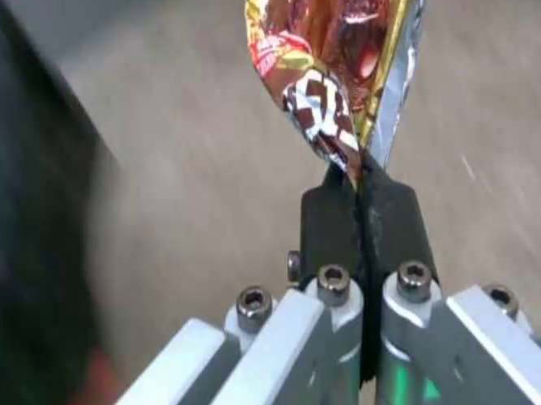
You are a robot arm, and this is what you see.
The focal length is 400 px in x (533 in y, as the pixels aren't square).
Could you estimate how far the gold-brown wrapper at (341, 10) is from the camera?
12.9 centimetres.
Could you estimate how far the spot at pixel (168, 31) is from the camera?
71.9 centimetres.
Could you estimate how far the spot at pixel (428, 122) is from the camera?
56.4 centimetres.
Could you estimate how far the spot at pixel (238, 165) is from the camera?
54.3 centimetres.
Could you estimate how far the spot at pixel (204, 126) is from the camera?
58.7 centimetres.
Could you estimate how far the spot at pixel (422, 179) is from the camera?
50.8 centimetres.
